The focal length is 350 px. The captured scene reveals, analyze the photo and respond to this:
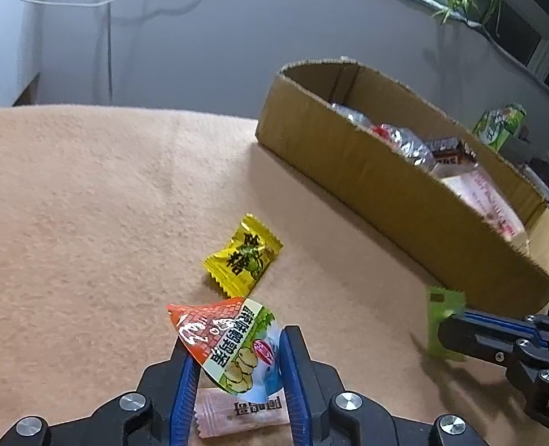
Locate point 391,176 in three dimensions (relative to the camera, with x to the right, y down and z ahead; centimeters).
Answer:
(7.4, -3.0, 21.0)

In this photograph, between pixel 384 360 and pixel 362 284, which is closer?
pixel 384 360

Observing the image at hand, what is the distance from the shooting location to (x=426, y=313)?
0.202 meters

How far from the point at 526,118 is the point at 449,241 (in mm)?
1005

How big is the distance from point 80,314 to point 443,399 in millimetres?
193

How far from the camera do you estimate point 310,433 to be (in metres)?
0.067

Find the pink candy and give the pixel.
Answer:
[242,414]

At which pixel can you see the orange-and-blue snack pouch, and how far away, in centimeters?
[233, 343], 10.0 centimeters

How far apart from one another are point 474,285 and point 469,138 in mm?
178

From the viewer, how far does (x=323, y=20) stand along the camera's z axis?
0.604 m

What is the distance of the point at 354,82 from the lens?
35.6 centimetres

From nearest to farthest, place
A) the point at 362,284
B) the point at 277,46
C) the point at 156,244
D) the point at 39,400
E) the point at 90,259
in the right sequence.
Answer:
the point at 39,400
the point at 90,259
the point at 156,244
the point at 362,284
the point at 277,46

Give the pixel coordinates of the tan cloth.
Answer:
[21,238]

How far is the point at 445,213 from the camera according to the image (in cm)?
19.7

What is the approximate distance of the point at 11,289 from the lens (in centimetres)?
12.7

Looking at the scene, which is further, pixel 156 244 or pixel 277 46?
pixel 277 46

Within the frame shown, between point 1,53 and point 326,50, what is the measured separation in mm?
596

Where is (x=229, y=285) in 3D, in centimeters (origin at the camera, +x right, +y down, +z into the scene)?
(-2.2, 3.1, 16.7)

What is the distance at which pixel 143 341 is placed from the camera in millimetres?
136

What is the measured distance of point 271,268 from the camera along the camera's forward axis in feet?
0.617
